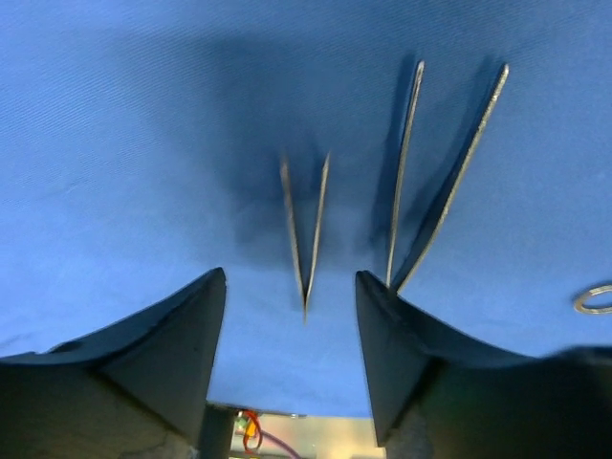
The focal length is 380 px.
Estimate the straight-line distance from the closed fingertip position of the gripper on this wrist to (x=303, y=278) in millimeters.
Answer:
28

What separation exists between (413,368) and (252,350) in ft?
0.636

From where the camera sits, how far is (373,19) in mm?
86

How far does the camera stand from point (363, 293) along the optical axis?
0.448 feet

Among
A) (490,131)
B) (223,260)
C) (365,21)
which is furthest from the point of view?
(223,260)

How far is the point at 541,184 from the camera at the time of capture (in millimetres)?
121

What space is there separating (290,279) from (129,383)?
0.112 metres

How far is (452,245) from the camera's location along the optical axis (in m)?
0.149

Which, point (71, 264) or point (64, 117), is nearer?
point (64, 117)

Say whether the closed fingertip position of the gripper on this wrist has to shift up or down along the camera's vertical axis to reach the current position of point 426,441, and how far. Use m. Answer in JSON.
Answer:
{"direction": "down", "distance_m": 0.022}

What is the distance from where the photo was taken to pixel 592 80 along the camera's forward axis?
94mm

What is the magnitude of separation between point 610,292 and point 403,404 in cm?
14.5

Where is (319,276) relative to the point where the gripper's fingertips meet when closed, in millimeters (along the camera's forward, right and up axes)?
(25, 12, -3)

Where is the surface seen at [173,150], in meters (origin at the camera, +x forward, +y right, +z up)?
(0.121, -0.042, 0.027)

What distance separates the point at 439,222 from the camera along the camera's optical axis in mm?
134

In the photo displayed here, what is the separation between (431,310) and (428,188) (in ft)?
0.288

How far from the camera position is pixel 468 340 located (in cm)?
8.0

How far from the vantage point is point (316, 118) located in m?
0.108

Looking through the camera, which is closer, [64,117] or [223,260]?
[64,117]

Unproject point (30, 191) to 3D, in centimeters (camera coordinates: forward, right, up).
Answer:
(14.3, -10.5, 1.6)

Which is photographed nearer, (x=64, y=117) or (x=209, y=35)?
(x=209, y=35)

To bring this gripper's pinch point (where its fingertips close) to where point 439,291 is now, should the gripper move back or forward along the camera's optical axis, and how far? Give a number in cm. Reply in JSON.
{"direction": "forward", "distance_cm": 2.7}

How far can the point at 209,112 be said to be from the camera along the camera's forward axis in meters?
0.109

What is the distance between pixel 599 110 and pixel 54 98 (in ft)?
0.502

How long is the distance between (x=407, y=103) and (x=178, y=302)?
8.4 cm

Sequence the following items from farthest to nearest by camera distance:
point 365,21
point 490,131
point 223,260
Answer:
point 223,260 > point 490,131 > point 365,21

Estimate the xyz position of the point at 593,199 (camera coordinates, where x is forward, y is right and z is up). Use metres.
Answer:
(0.125, 0.097, 0.012)
